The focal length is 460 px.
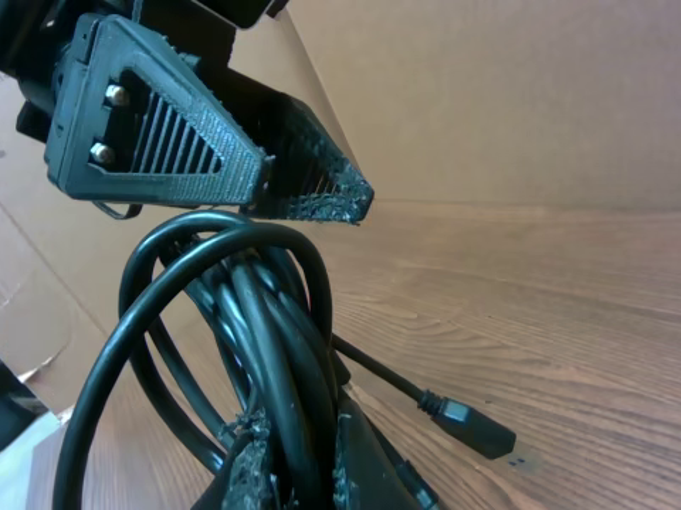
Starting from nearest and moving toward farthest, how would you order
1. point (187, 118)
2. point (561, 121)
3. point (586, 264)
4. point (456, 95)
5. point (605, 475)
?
point (187, 118), point (605, 475), point (586, 264), point (561, 121), point (456, 95)

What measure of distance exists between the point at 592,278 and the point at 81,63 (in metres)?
0.500

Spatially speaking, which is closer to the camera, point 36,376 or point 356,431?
point 356,431

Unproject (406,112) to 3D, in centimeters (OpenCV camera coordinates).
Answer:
(11.0, -23.9, 77.4)

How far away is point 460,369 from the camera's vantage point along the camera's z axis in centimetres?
47.5

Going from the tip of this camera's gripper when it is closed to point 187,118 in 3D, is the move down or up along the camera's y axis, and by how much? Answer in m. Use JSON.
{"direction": "up", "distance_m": 0.079}

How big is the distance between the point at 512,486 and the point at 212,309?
1.151ft

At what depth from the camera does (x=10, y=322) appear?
2.512ft

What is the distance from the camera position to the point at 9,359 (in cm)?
77.1

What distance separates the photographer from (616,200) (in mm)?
575

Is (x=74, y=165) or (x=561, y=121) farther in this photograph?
(x=561, y=121)

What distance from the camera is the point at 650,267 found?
1.543ft

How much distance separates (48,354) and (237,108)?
2.610ft

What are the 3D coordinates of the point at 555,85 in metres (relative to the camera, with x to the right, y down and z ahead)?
(0.253, -0.200, 0.549)

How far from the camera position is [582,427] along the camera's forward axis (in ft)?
1.190

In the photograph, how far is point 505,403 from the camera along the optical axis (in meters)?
0.415

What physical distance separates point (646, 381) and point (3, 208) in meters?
0.903

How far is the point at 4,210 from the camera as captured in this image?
74.1 centimetres

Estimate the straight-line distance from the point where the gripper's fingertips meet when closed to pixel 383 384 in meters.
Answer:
0.432

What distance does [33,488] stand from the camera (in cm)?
67.6

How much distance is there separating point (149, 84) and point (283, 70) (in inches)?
34.55

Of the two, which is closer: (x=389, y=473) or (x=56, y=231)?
(x=389, y=473)

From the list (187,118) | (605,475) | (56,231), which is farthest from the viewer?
(56,231)

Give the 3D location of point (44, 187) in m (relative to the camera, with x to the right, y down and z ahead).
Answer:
(-0.509, -0.116, 0.766)

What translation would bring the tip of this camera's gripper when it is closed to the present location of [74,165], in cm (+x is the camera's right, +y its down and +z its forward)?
(-9.1, -6.7, 6.4)

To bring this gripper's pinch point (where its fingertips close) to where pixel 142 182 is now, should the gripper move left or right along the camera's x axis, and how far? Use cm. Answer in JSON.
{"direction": "left", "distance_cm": 6.4}

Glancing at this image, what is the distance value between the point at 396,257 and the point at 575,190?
0.271 meters
